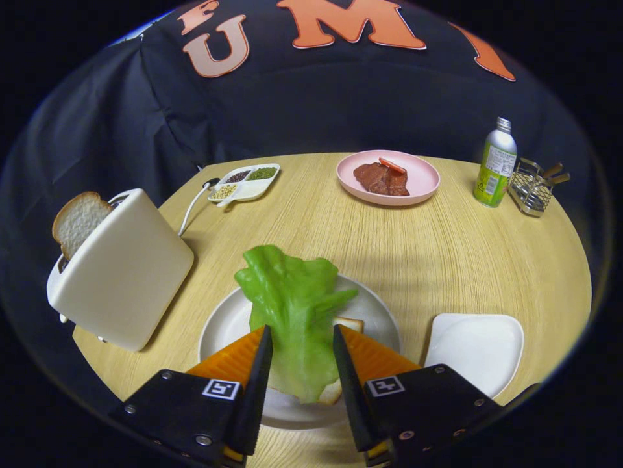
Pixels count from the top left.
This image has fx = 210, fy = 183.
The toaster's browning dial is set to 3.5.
Depth-wise, the round white plate at (223, 325) or the pink plate at (422, 179): which comes first? Tell me briefly.
Answer: The round white plate, I think.
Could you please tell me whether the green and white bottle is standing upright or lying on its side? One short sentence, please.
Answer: The bottle is standing upright.
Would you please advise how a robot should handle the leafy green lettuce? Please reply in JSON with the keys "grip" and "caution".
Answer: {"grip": "gentle pinch with light force", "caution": "move slowly to avoid tearing or crushing the leaf"}
Give me the range from the camera to the wooden table at (431, 253). Answer in a sentence.
Answer: That's 10.0 inches.
how far point (291, 317) from the pink plate at (422, 179)
Tell me briefly.
Answer: About 15.1 inches, straight-line.
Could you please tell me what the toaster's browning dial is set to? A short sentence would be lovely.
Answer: The toaster's browning dial is set to 3.5.
Give me the depth of the toaster at (124, 270). Answer in a sentence.
Answer: The depth is 6.8 inches.
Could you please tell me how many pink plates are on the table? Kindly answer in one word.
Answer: One
